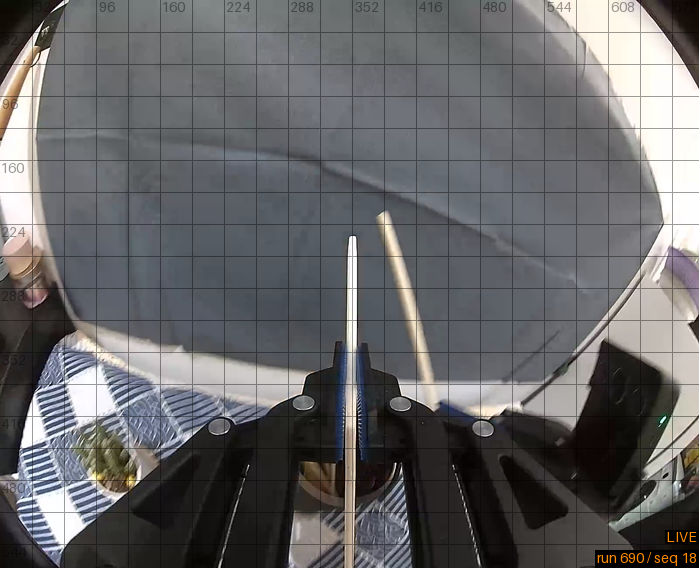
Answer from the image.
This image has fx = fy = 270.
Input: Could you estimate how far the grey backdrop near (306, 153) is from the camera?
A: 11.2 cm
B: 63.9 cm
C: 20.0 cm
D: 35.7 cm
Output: C: 20.0 cm
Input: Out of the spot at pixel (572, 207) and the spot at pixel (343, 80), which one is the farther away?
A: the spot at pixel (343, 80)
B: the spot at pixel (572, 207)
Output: B: the spot at pixel (572, 207)
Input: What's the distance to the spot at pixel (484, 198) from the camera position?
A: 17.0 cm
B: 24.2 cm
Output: B: 24.2 cm
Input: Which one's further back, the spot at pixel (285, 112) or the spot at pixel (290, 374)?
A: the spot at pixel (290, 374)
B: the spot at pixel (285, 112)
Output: A: the spot at pixel (290, 374)
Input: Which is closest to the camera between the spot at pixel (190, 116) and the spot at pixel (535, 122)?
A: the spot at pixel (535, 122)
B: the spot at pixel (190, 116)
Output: B: the spot at pixel (190, 116)
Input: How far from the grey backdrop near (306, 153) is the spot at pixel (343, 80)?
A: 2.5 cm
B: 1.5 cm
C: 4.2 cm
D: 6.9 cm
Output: D: 6.9 cm
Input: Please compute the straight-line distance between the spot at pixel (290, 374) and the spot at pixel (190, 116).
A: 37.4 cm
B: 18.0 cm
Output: A: 37.4 cm
